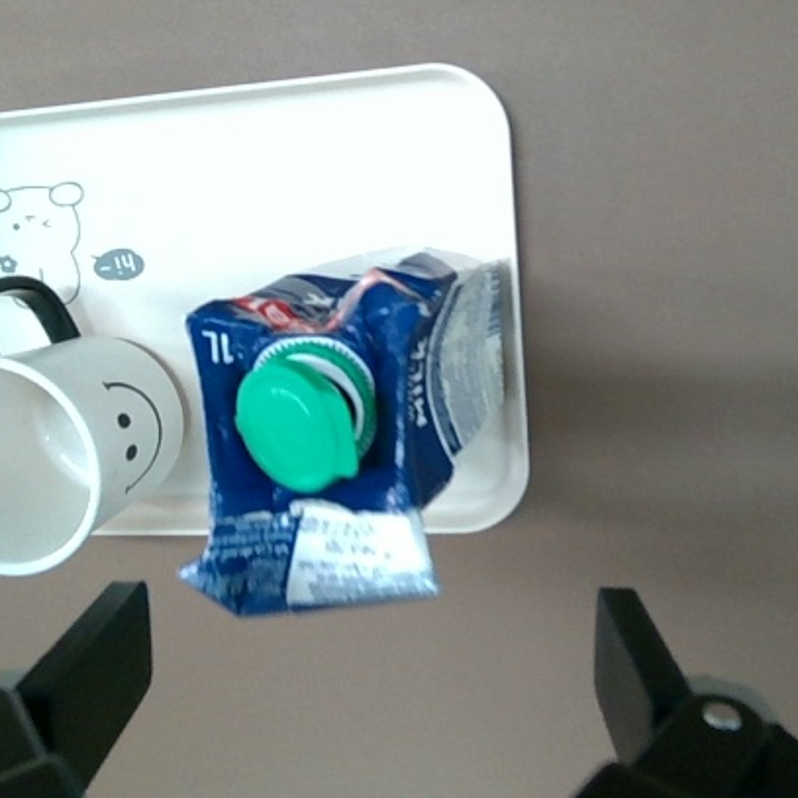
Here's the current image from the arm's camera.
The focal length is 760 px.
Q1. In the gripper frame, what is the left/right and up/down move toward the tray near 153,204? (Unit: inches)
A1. Left: 5.0 in; up: 3.8 in.

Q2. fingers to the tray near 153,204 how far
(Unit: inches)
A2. 11.1 in.

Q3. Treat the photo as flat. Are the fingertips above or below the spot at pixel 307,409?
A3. Below.

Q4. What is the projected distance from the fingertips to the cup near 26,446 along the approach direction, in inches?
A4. 8.7 in.

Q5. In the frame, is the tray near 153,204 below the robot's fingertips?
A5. No.

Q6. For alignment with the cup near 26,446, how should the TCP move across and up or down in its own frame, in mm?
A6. Left: 193 mm; down: 25 mm.

